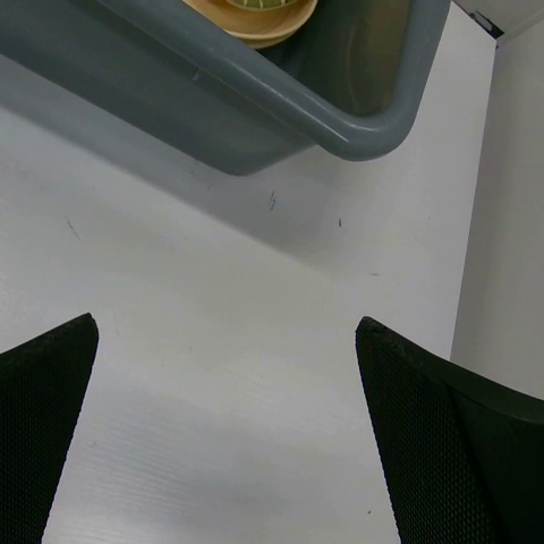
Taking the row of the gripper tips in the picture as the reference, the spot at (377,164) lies above it.
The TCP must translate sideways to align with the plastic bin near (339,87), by 7.4 cm right.
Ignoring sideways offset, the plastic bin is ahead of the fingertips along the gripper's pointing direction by 22.2 cm.
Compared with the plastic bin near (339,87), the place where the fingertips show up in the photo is lower.
